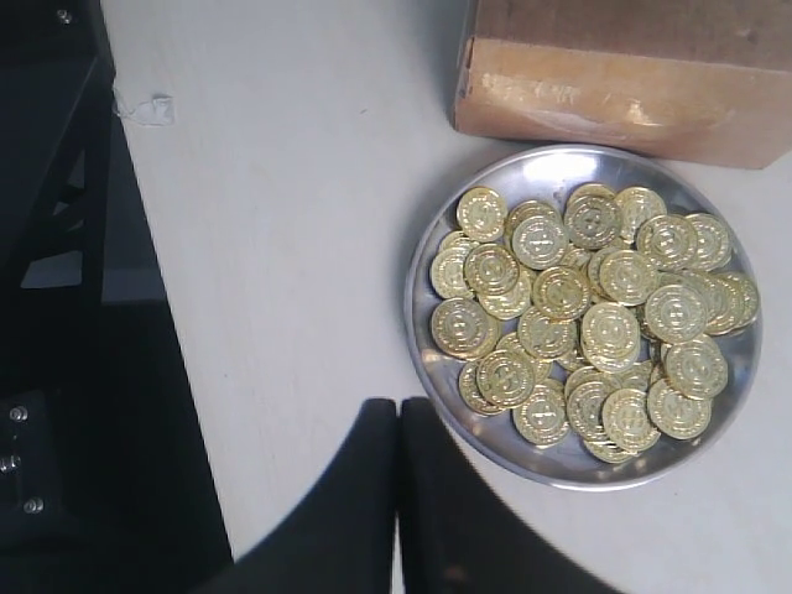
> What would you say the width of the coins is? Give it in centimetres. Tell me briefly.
About 3 cm.
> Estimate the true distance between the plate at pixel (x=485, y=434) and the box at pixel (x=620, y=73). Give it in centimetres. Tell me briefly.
I'd say 21 cm.
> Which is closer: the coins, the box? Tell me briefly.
The box is closest.
